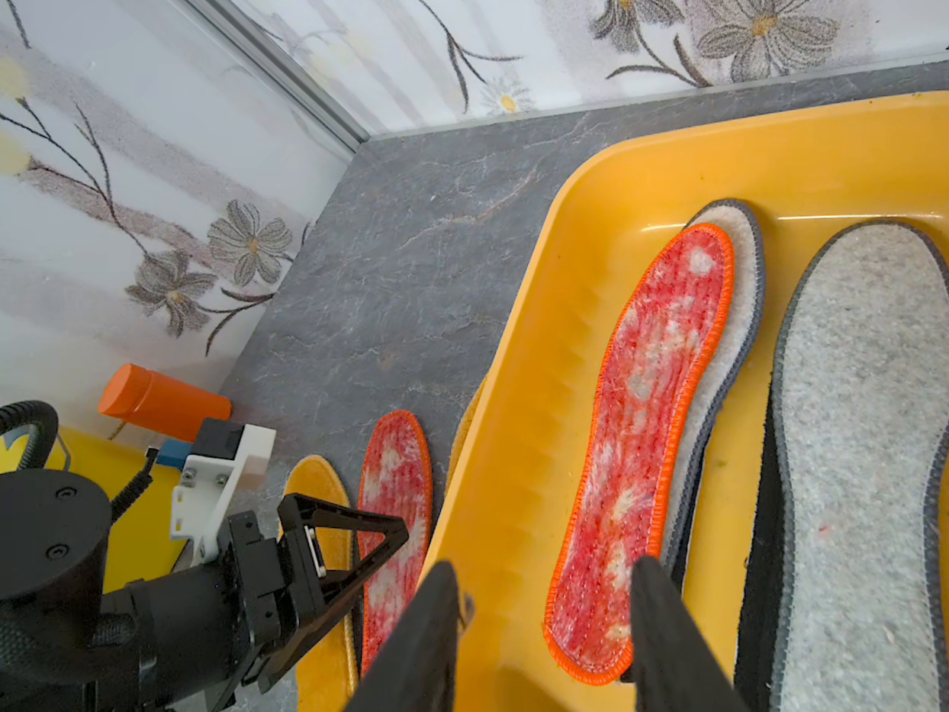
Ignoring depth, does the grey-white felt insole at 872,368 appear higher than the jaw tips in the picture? yes
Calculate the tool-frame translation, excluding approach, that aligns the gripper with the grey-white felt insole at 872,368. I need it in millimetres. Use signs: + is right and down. (+161, +50)
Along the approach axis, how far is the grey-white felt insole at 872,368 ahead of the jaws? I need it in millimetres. 147
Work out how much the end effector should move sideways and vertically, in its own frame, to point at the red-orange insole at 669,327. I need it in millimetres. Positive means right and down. (+78, +62)
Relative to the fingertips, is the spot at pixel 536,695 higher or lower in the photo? lower
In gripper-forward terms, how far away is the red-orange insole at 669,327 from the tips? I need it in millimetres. 206
